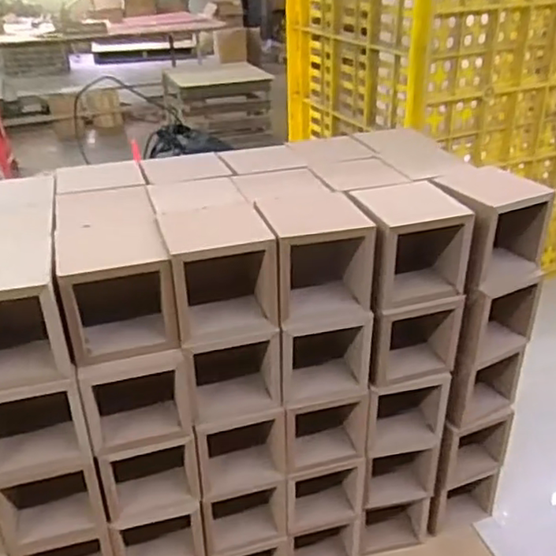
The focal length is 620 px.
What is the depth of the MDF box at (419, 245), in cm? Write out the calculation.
Opposite edges: (408, 182), (431, 301)
Real span ≈ 8.2 cm
Span in the image = √((431 − 408)² + (301 − 182)²) = 121 px
Distance from the camera = focal length × real span ÷ span in the image = 620 × 8.2 ÷ 121 = 42.0 cm
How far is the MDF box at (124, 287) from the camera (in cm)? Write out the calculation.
Opposite edges: (96, 191), (127, 357)
Real span ≈ 10.9 cm
Span in the image = √((127 − 96)² + (357 − 191)²) = 169 px
Distance from the camera = focal length × real span ÷ span in the image = 620 × 10.9 ÷ 169 = 40.0 cm
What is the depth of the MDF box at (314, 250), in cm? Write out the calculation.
Opposite edges: (315, 191), (314, 321)
Real span ≈ 8.4 cm
Span in the image = √((315 − 314)² + (321 − 191)²) = 130 px
Distance from the camera = focal length × real span ÷ span in the image = 620 × 8.4 ÷ 130 = 40.1 cm
